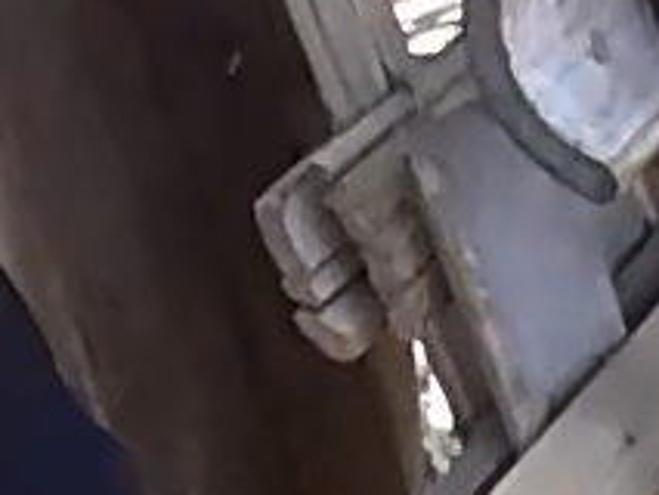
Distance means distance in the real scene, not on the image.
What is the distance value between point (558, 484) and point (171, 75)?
0.20 meters

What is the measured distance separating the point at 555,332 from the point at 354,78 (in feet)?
0.26

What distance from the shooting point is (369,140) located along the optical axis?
42.0cm

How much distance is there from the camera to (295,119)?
56.5 cm

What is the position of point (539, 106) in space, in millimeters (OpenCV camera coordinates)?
(40, -27, 345)

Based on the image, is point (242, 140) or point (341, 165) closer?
point (341, 165)

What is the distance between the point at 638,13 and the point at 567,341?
9.1cm

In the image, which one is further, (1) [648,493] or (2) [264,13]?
(2) [264,13]

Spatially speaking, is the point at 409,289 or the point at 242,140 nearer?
the point at 409,289

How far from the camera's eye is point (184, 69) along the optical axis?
537 millimetres

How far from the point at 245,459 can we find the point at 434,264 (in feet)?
0.62

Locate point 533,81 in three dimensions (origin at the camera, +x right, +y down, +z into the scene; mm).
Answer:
(39, -32, 346)

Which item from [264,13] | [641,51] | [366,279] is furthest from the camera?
[264,13]

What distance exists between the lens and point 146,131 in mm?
537

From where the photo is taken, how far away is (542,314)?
43.4 cm

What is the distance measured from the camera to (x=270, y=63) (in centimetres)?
55.6

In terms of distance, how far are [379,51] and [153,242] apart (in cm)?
13.0

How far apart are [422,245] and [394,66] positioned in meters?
0.06

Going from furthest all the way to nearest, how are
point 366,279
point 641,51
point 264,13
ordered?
point 264,13
point 366,279
point 641,51

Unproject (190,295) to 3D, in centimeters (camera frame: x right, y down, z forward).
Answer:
(-4.3, 1.5, 56.2)

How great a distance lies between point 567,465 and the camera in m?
0.40

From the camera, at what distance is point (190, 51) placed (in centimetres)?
53.7

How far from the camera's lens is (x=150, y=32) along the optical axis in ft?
1.73
